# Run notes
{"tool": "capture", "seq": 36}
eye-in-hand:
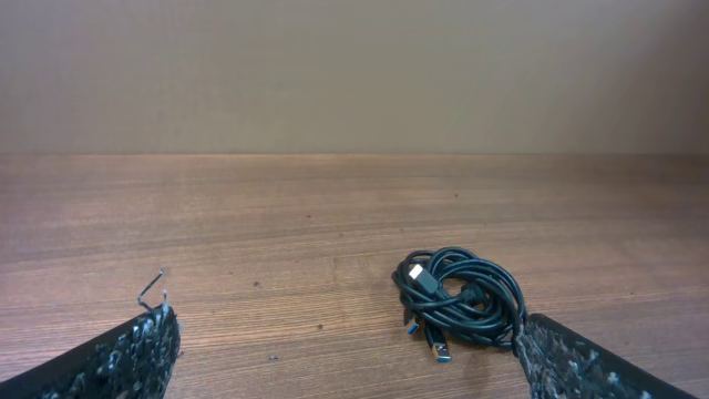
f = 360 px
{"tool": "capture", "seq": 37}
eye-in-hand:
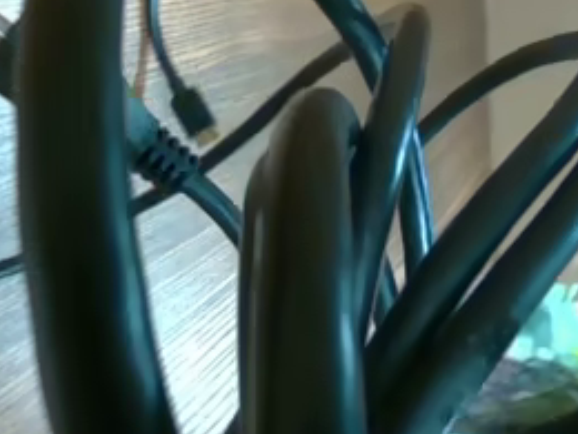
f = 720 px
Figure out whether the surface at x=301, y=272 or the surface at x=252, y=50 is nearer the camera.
The surface at x=301, y=272 is in front.

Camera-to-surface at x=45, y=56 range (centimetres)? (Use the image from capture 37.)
Somewhere near 5.7 cm.

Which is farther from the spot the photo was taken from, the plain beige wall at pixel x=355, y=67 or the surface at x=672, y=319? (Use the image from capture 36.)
The plain beige wall at pixel x=355, y=67 sits farther back.

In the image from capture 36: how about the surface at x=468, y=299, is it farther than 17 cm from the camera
yes

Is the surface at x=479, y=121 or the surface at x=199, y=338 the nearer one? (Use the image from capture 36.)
The surface at x=199, y=338 is the nearer one.

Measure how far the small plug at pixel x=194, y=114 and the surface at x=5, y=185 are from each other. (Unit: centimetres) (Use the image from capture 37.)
11.9 cm

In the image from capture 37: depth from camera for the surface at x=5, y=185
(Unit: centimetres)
Maybe 27.1 cm.

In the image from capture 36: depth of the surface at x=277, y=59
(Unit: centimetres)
Its depth is about 54.3 cm.

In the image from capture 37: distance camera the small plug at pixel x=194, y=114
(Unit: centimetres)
Looks like 36.6 cm.

